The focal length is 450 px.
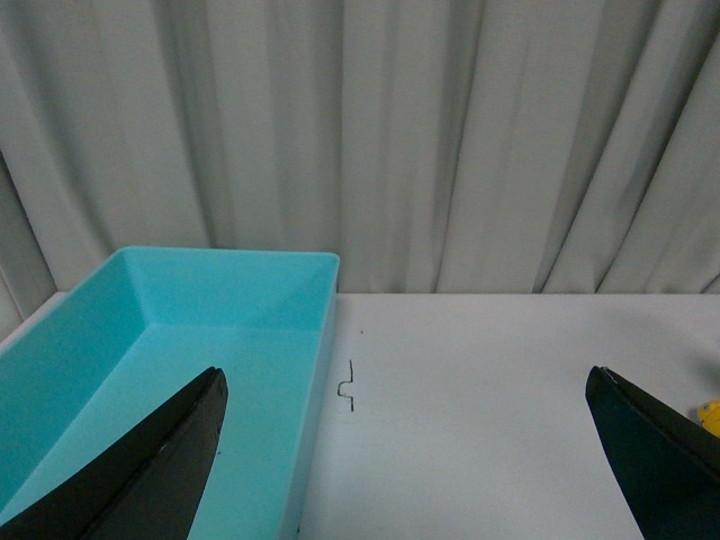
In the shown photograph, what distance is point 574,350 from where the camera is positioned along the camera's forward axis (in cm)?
50.8

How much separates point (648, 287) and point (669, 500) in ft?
2.040

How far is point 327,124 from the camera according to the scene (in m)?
0.476

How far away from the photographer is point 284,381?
456 mm

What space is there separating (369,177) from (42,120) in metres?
0.345

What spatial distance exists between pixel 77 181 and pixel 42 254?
128 millimetres

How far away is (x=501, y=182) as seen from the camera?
1.627 ft

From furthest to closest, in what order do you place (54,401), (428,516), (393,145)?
(393,145), (54,401), (428,516)

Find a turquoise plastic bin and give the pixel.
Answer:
(317, 336)

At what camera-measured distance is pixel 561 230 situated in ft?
1.819

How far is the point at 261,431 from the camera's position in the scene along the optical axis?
0.403 m

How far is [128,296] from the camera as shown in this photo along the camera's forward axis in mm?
495

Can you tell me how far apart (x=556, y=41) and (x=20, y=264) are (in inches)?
25.16

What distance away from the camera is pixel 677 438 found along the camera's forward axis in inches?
3.00

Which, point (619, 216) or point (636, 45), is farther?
point (619, 216)

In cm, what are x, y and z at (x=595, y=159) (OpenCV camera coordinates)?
(26.6, -13.2, 50.2)

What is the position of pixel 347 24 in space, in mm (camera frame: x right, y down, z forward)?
(-12, -232, 410)

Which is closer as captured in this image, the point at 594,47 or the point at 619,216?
the point at 594,47
